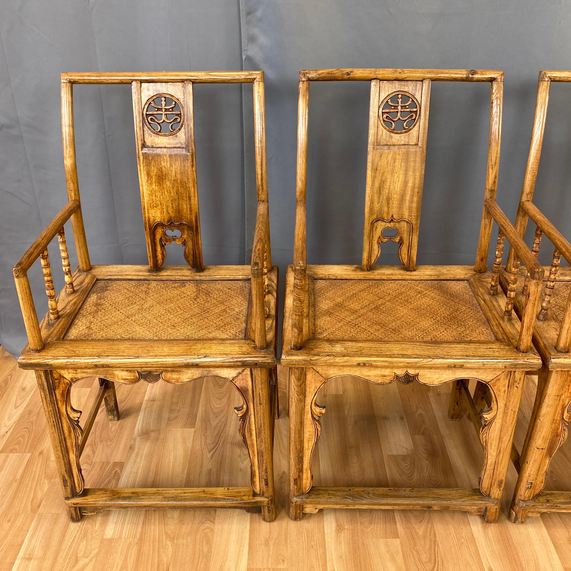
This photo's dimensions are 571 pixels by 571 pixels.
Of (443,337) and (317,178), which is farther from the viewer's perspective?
(317,178)

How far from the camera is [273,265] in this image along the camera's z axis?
1.82 metres

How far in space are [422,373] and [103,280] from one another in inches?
37.0

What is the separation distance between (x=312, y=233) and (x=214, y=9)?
30.3 inches

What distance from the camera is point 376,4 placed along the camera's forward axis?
1.57 meters

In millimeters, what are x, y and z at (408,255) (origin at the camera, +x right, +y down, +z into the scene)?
(363, -87, 1591)

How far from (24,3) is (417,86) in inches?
46.8

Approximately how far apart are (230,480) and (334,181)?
102 centimetres

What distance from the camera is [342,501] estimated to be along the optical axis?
145 centimetres

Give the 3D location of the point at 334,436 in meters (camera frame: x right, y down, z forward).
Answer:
(0.16, 0.50, 1.80)

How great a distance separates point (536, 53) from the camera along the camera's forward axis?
1.62 metres

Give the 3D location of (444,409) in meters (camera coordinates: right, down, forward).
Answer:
(0.56, 0.44, 1.91)

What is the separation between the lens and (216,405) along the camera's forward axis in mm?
1929

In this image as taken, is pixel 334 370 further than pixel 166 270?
No

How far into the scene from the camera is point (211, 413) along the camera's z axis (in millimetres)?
1892

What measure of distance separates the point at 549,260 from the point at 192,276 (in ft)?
4.30

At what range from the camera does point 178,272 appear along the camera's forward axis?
63.2 inches

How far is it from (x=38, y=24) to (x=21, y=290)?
932 mm

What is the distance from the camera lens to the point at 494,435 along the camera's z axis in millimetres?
1356

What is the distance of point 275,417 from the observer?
187 centimetres
